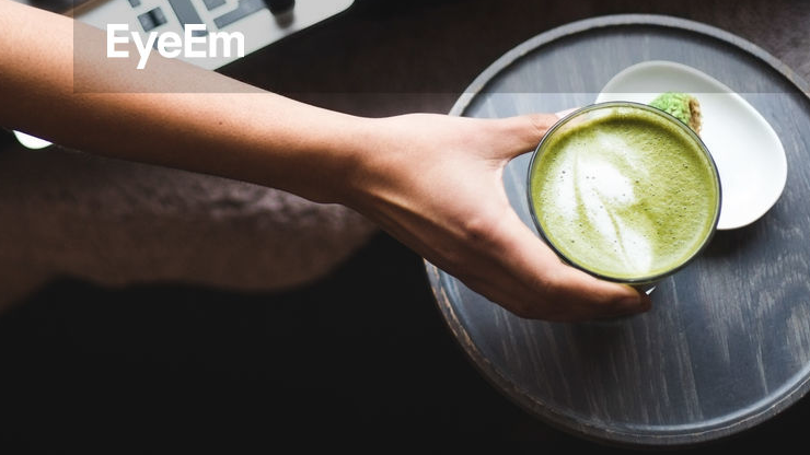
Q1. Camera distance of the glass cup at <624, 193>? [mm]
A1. 703

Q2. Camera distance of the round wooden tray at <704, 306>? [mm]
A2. 765

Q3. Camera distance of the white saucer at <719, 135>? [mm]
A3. 784

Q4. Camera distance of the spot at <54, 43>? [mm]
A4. 727

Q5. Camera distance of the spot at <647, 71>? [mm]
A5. 796

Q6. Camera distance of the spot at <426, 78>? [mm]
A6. 957

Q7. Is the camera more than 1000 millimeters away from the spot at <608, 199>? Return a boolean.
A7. False

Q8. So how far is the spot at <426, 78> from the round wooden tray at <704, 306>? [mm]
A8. 261

